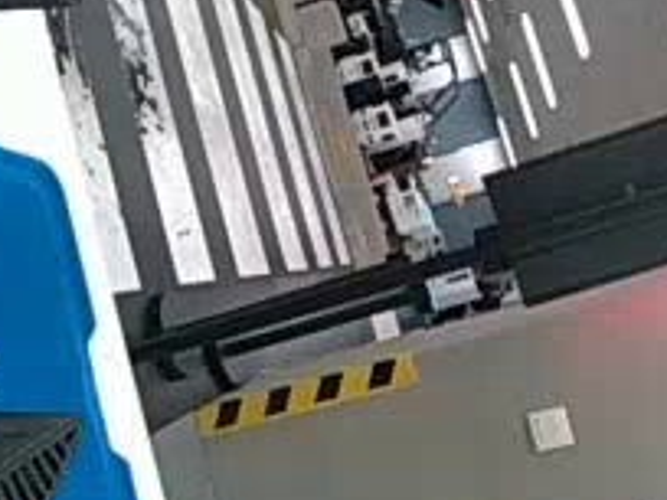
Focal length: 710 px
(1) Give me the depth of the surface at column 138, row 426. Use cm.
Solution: It's about 64.8 centimeters away.
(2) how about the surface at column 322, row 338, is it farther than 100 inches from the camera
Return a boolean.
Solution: True
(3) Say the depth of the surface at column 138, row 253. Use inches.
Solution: I'd estimate 98.2 inches.
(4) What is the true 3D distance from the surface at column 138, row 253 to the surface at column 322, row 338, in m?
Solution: The distance is about 2.454 meters.
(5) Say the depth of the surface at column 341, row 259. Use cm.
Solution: I'd say 651.2 centimeters.
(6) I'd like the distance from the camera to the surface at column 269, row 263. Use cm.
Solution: Around 403.6 centimeters.
